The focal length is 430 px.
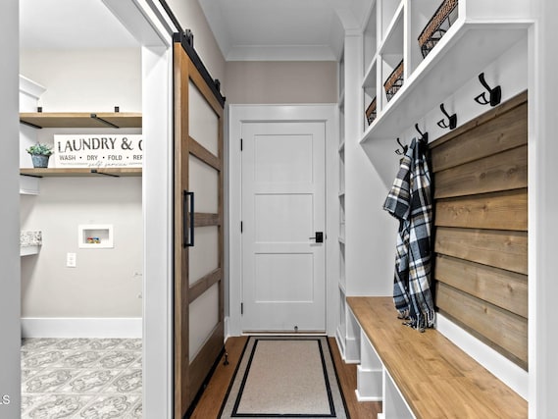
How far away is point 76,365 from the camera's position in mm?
2935

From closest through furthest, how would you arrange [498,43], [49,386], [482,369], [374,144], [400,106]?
[498,43] < [482,369] < [400,106] < [49,386] < [374,144]

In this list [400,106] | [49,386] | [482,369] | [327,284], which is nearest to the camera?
[482,369]

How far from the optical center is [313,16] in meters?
3.41

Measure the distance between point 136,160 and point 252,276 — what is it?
4.91 feet

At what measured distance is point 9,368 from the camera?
95 cm

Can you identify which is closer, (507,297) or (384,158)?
(507,297)

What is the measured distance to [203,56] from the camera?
3071 millimetres

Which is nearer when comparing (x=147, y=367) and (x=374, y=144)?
(x=147, y=367)

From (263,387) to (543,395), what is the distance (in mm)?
2088

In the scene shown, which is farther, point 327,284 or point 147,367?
point 327,284

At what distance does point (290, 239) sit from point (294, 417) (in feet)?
6.27

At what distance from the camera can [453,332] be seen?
1.87 meters

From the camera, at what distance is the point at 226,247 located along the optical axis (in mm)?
4032

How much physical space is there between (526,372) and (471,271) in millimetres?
474

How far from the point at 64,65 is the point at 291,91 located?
1.95 metres

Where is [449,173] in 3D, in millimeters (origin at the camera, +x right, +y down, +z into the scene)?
(780, -166, 1940)

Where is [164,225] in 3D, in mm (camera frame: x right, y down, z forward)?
(-564, 77, 2130)

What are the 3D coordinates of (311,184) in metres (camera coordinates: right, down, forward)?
(0.31, -0.23, 4.06)

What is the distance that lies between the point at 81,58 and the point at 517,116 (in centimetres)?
341

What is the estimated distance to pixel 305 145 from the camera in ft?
13.3

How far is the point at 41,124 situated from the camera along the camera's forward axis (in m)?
3.47

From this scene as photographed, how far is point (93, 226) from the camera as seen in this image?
11.7ft
